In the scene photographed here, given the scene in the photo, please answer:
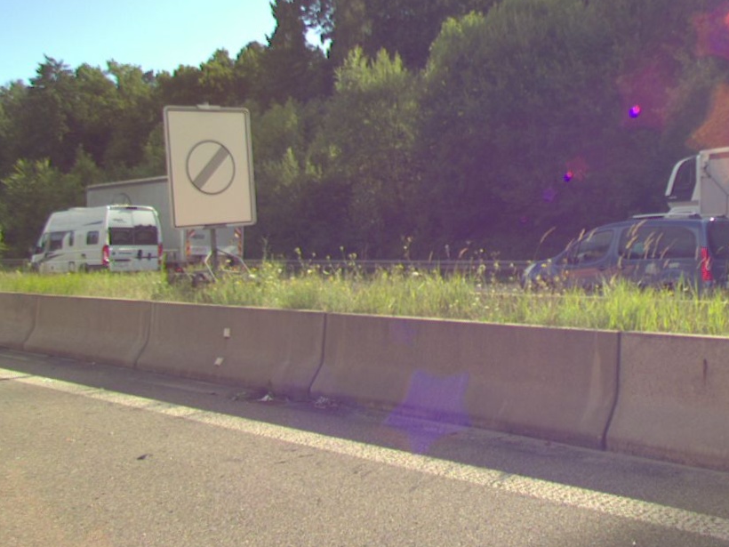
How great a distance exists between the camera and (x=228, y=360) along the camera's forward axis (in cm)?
1022

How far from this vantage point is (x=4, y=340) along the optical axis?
49.0 ft

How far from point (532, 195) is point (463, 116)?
5119 mm

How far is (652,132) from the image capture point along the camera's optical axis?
1171 inches

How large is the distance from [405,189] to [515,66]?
11.4 metres

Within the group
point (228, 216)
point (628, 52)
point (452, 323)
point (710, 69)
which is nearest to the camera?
point (452, 323)

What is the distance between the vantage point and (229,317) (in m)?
10.4

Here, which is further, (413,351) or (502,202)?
(502,202)

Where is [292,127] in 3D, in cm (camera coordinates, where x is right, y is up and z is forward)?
(-405, 831, 5268)

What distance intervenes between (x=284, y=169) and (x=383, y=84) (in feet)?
20.5

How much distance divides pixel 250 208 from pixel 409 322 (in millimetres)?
5304

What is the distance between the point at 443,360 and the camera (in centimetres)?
781

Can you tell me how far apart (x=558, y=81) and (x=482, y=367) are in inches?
1012

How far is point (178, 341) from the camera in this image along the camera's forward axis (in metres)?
11.6

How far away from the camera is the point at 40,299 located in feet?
46.8

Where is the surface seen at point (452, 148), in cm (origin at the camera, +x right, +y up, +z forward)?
(353, 478, 3484)

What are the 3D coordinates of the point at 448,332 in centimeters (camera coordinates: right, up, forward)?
(75, -50, 778)

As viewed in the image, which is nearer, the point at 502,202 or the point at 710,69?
the point at 710,69

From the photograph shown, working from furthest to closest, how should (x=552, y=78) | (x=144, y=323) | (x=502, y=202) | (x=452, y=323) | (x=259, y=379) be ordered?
(x=502, y=202) → (x=552, y=78) → (x=144, y=323) → (x=259, y=379) → (x=452, y=323)

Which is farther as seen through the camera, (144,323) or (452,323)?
(144,323)

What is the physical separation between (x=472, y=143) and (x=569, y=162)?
13.9ft

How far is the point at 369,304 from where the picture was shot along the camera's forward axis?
9082mm

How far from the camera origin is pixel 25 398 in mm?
9690
